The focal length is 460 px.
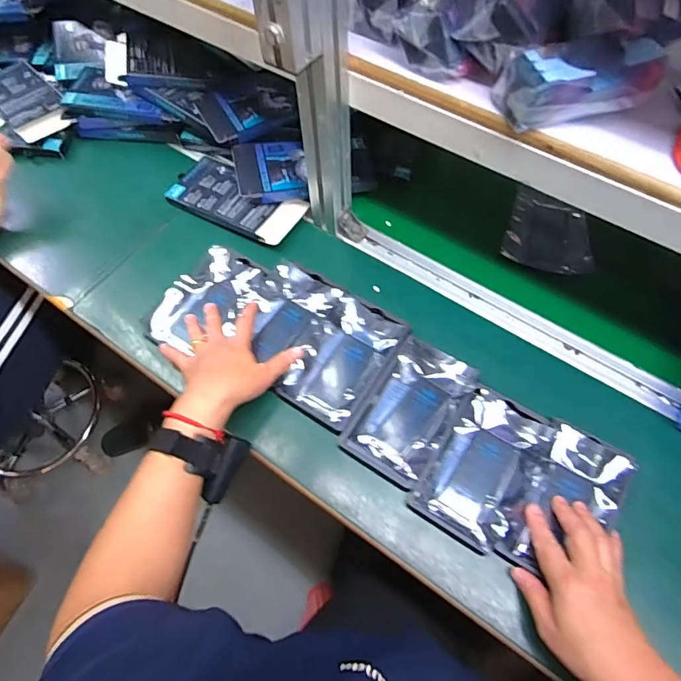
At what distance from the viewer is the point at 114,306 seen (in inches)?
23.41

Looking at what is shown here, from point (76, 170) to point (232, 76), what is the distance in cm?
28.1

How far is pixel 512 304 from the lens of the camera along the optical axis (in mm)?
592

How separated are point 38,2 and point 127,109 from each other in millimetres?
285

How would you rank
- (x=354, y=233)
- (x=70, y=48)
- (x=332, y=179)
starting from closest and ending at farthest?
(x=332, y=179) → (x=354, y=233) → (x=70, y=48)

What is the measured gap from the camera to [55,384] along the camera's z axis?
4.283 ft

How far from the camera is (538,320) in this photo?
1.906ft

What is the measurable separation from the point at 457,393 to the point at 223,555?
95.6 centimetres

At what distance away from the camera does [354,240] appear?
0.640 m

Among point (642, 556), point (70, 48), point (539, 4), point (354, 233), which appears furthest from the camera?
point (70, 48)

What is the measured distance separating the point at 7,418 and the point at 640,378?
97.4 cm

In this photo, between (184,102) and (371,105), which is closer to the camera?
(371,105)

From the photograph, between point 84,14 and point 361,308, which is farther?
point 84,14

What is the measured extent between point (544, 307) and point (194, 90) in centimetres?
58.7

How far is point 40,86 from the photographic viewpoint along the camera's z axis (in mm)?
741

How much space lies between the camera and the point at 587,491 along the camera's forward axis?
47.0 centimetres

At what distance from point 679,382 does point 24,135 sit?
95.8cm

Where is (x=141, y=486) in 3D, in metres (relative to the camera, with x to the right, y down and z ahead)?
(-0.177, 0.130, 0.412)

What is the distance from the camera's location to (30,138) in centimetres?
70.5

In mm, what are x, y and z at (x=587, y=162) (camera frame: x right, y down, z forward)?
(216, -155, 404)

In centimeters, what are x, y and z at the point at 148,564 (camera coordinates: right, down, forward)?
(-15.9, 18.5, 38.3)

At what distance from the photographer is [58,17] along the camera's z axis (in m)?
0.778

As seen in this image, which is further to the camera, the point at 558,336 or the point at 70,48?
the point at 70,48
